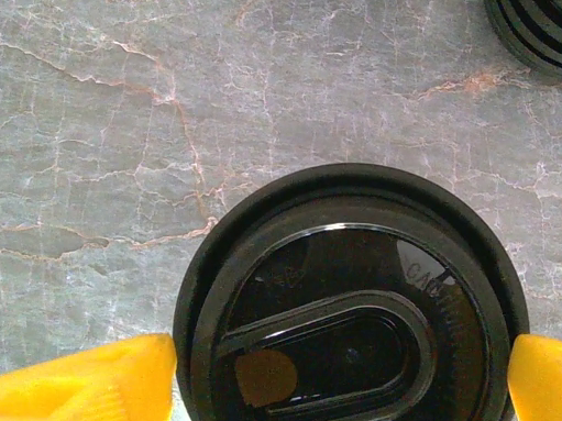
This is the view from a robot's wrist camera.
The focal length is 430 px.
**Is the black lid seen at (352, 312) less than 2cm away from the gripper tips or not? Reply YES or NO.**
YES.

